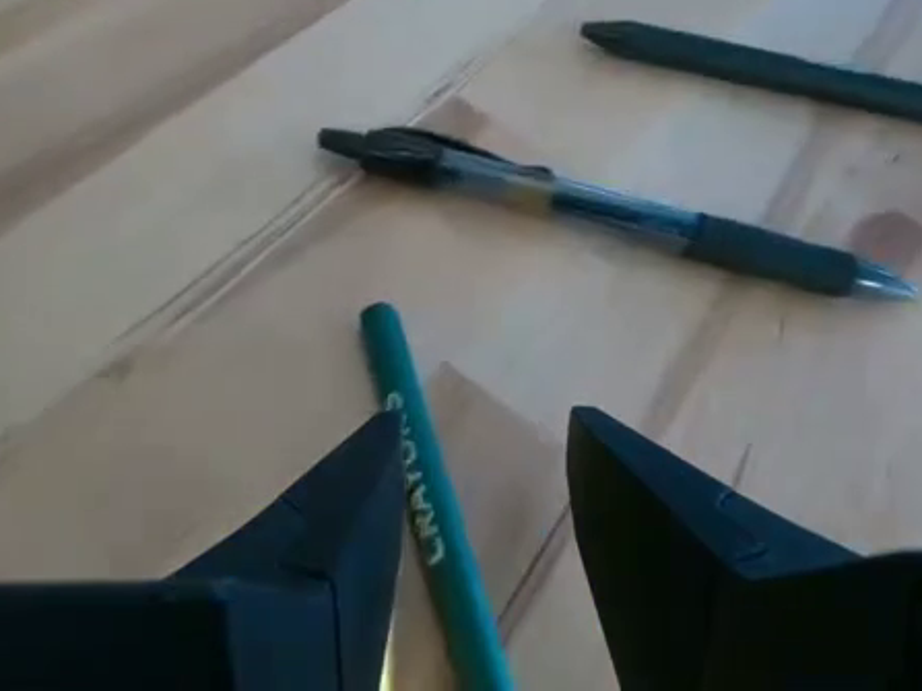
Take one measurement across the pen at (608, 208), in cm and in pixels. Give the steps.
Physical span ≈ 15.7 cm
Edges: (323, 131), (916, 293)
Span in the image = sqrt((916 - 323)^2 + (293 - 131)^2) = 615 px
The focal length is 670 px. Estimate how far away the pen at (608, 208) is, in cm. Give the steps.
Distance from the camera = focal length * physical span / span in the image = 670 * 15.7 / 615 = 17.1 cm
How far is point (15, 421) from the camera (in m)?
0.13
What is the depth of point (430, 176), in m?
0.17
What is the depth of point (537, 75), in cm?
19.6
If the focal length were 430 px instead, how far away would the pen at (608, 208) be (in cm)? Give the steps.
Distance from the camera = focal length * physical span / span in the image = 430 * 15.7 / 615 = 11.0 cm
